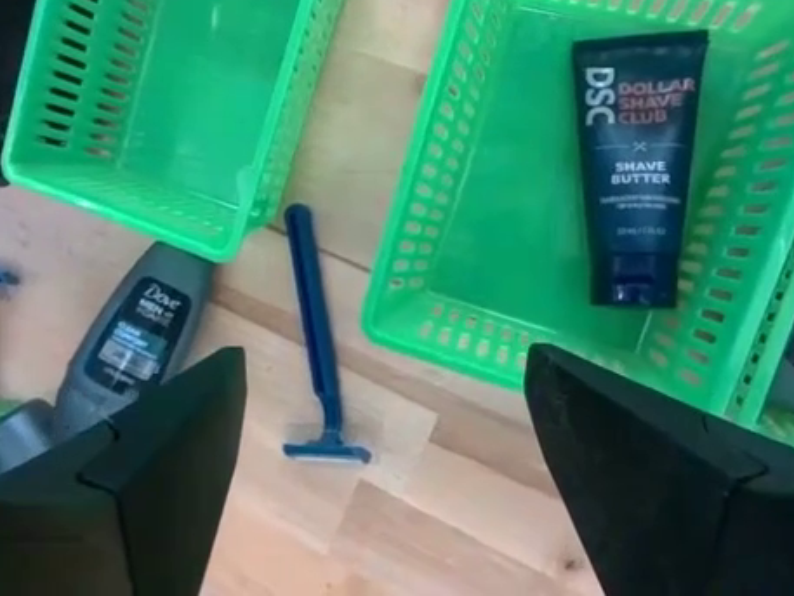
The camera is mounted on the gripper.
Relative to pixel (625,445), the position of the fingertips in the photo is higher.
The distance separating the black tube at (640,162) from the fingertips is 5.6in.
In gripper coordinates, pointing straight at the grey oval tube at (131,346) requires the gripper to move down.
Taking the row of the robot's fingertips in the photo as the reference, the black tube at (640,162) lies above it.
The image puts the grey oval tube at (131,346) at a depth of 9.8in.
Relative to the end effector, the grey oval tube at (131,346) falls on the left.
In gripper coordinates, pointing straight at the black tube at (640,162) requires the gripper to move up.
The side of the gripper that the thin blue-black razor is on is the left.
